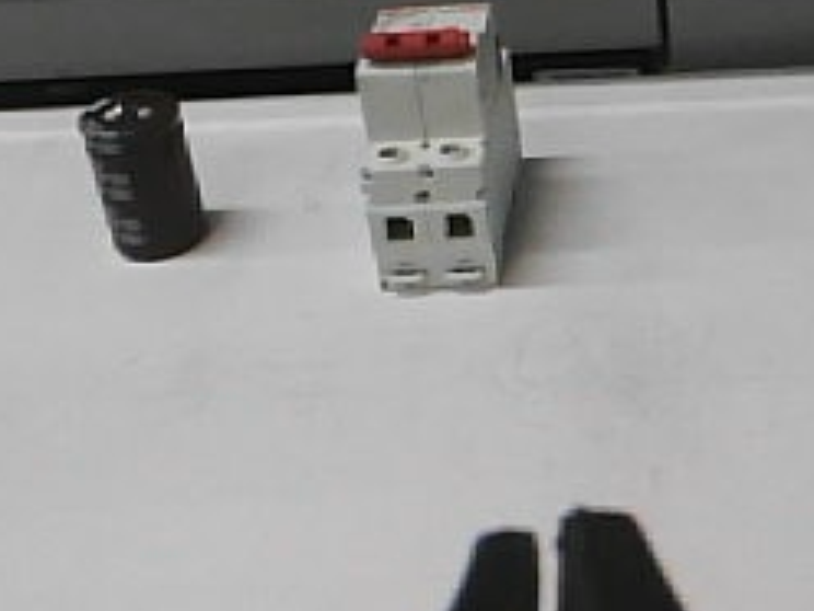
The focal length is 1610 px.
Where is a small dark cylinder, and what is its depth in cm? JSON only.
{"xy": [132, 129], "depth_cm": 48.0}
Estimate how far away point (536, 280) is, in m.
0.474
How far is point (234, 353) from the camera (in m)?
0.457
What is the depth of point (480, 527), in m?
0.385
